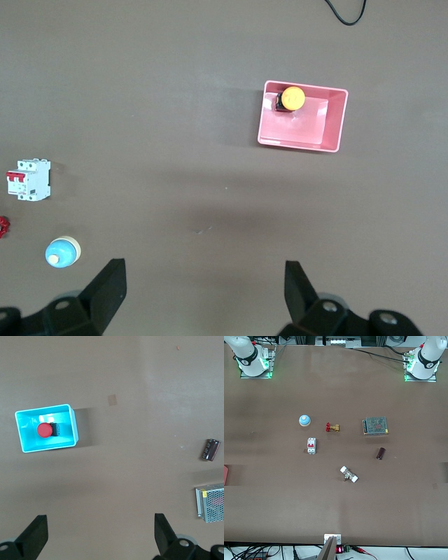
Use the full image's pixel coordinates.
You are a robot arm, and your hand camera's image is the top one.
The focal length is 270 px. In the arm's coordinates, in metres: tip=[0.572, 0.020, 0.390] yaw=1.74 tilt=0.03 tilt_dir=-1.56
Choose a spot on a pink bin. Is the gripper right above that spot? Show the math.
Pink bin: pixel (336, 126)
Where the gripper would land: (223, 176)
Gap right in the picture ≈ 0.206 m
Gap up in the picture ≈ 0.098 m
Picture right, in the arm's axes = (cos(yaw), sin(yaw)) = (cos(1.74), sin(1.74)) = (-0.168, 0.986)
Picture up, in the arm's axes = (-sin(yaw), cos(yaw)) = (-0.986, -0.168)
Move = gap right × picture right + gap up × picture up = 0.206 × (-0.168, 0.986) + 0.098 × (-0.986, -0.168) = (-0.131, 0.187) m
Target = tip + move = (0.572, 0.020) + (-0.131, 0.187) = (0.441, 0.207) m
Distance to move = √((-0.131)² + 0.187²) = 0.228 m
Lined up (within 0.02 m)? 0.228 ≥ 0.02, so no
